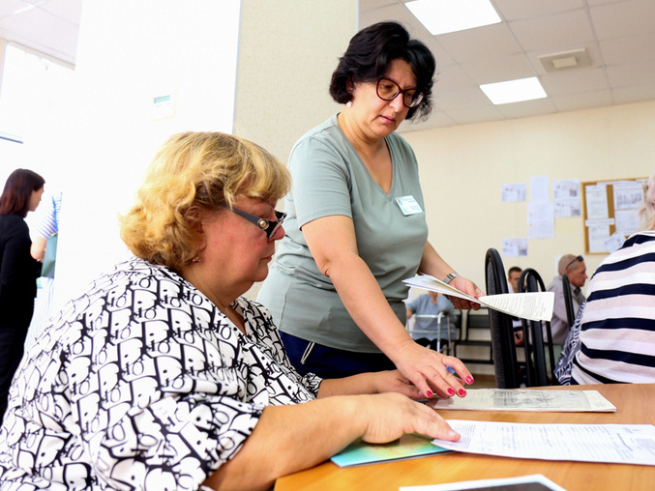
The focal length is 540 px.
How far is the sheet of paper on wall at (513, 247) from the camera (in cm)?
626.6
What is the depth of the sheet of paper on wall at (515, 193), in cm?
634.4
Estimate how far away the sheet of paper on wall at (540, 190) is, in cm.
620.7
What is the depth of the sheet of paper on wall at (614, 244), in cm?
578.5
